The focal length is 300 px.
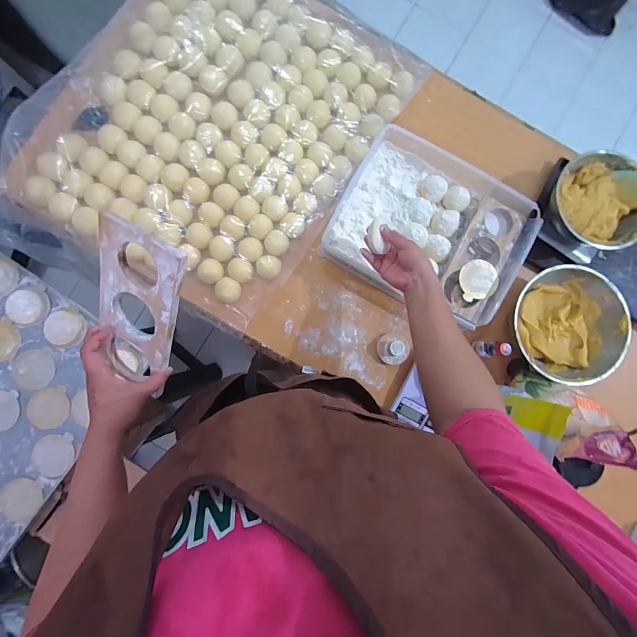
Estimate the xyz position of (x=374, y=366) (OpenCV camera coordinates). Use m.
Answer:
(0.116, 0.098, 0.621)

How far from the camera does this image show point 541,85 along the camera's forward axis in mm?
1605

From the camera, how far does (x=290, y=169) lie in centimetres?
61.4

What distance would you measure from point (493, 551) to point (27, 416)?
781mm

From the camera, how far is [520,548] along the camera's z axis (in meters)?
0.176

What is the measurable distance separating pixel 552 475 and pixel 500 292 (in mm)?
416

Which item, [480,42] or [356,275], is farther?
[480,42]

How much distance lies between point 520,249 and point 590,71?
5.817 feet

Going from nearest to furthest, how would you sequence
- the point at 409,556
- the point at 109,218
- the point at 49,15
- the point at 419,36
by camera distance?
the point at 409,556
the point at 109,218
the point at 49,15
the point at 419,36

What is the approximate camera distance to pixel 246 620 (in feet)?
0.546

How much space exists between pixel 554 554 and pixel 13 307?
0.855 m

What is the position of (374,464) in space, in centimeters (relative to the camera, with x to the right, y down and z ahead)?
(4.2, 11.1, 22.7)

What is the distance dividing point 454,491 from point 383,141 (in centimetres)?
63.4

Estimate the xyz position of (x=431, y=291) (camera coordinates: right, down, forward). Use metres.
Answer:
(0.175, -0.042, 0.464)

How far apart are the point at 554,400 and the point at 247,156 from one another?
2.405 ft

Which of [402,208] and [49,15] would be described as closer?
[402,208]

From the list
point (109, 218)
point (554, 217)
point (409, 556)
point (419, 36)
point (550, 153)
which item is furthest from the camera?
point (419, 36)

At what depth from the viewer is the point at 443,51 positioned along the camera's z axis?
146.5cm

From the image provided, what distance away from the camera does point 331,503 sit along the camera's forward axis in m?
0.205

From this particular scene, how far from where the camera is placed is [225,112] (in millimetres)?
628

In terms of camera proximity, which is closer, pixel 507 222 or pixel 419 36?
pixel 507 222

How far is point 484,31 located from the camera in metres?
1.571

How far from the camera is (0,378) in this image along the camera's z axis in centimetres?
58.1
